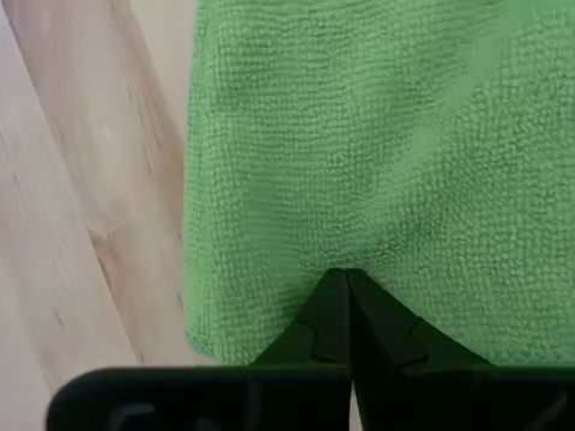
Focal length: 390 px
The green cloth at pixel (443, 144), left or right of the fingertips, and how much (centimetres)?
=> Right by 2.1 centimeters
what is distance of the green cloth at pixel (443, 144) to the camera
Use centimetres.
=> 9.4 centimeters
